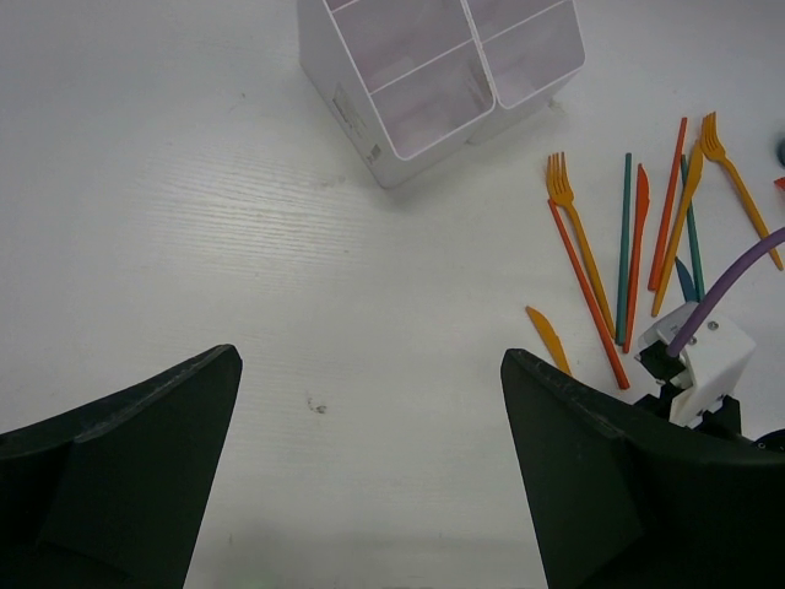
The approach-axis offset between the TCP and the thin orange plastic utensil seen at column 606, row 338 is 17cm.
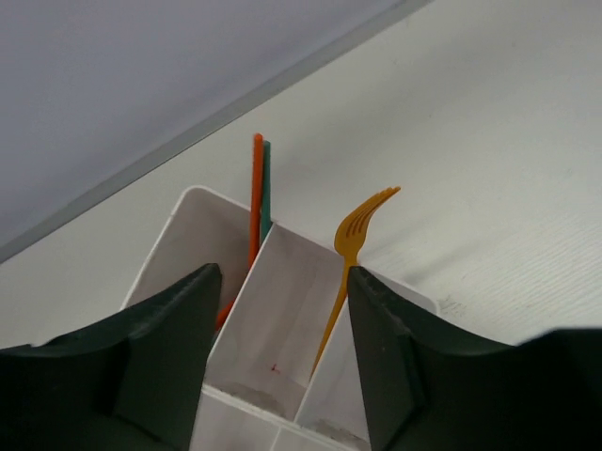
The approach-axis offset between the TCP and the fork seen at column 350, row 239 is 4cm.
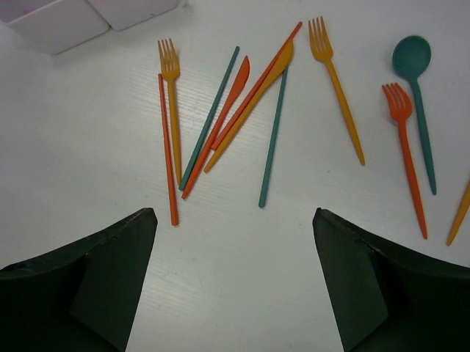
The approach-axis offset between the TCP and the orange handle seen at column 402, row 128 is 17cm.
